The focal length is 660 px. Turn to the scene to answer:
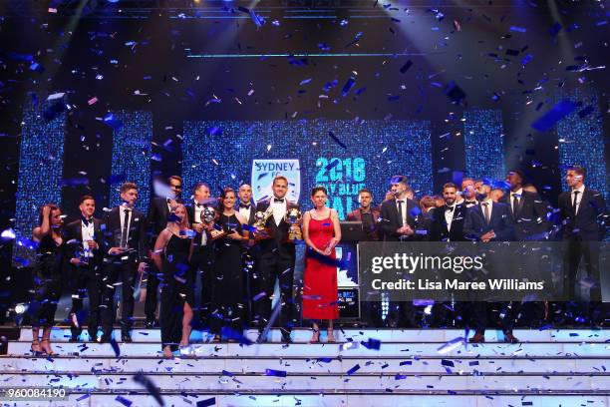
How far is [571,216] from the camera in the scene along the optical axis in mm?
6695

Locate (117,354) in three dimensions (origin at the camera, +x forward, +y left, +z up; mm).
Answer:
(5484, 1551, -1247)

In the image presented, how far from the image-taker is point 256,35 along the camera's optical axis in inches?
401

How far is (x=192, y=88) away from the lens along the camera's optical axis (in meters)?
10.2

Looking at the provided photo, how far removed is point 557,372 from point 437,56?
20.3ft

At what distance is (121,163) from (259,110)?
225 cm

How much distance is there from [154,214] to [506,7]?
21.0 ft

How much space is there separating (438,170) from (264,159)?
2.61 m

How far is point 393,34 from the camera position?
401 inches

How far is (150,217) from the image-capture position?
6.60 metres

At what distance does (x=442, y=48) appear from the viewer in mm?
10203

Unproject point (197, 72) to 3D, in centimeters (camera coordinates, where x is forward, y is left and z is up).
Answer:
(1027, 166, 203)

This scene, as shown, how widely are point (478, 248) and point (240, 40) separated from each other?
5.74 meters

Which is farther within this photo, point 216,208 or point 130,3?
point 130,3

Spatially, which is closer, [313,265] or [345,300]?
[313,265]

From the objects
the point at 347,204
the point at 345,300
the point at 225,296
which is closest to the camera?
the point at 225,296

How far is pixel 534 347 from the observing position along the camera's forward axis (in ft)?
18.5

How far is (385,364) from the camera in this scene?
206 inches

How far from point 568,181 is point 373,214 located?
205 cm

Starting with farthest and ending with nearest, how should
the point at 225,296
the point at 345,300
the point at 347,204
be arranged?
the point at 347,204 → the point at 345,300 → the point at 225,296

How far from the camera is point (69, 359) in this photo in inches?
218

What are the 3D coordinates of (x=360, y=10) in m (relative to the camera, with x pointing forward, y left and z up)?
(9.96, -0.83, 2.89)

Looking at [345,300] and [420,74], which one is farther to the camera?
[420,74]
